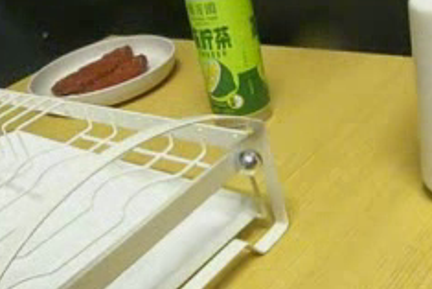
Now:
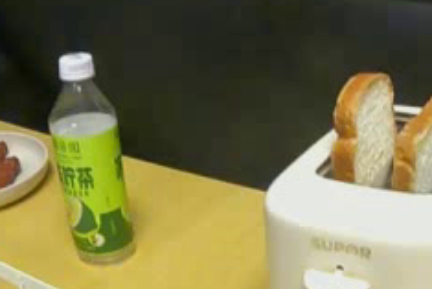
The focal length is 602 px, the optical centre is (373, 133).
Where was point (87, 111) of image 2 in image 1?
out of view
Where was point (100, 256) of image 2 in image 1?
[240, 119]
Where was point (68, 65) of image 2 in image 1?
out of view
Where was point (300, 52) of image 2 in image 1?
out of view
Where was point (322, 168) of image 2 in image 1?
out of view
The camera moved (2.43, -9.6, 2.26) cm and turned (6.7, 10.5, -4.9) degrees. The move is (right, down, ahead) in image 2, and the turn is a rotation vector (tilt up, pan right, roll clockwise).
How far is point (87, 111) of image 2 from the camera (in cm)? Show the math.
Same point in image 1: out of view, so can't triangulate
Estimated depth ~ 46.0 cm
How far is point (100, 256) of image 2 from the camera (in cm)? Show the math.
Same point in image 1: (240, 119)
Lens distortion: too large to triangulate
Estimated depth ~ 50.3 cm
